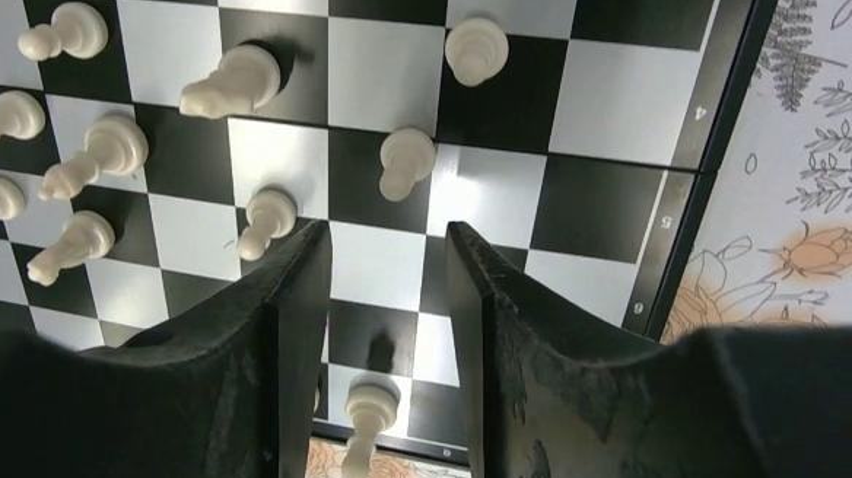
Is it false that the cream-white pawn at (0, 201) sits left of the photo's centre?
(A) yes
(B) no
Answer: (B)
If the white pawn at (79, 31) were pushed a little toward the left edge of the frame, would it get farther from the centre?
(A) yes
(B) no
Answer: (A)
Suppose the image is mirrored top-to-bottom; is the cream-white pawn at (0, 201) then positioned lower in it than the white pawn at (79, 31)?
(A) yes
(B) no
Answer: (B)
In a y-up frame laid over the photo, is the y component of the offset vector from the cream-white pawn at (0, 201) toward the white pawn at (79, 31) negative or positive?
(A) negative
(B) positive
Answer: (B)
